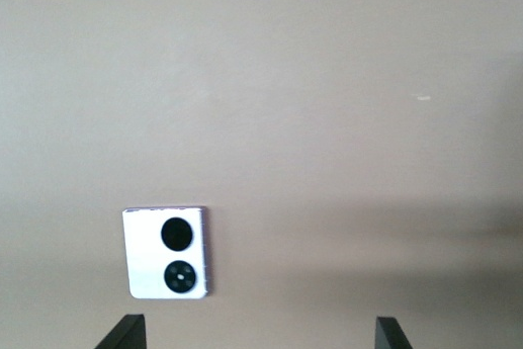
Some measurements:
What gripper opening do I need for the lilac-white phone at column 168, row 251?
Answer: Approximately 3.1 in.
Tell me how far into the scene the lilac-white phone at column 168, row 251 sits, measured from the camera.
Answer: Roughly 14.4 in from the viewpoint.
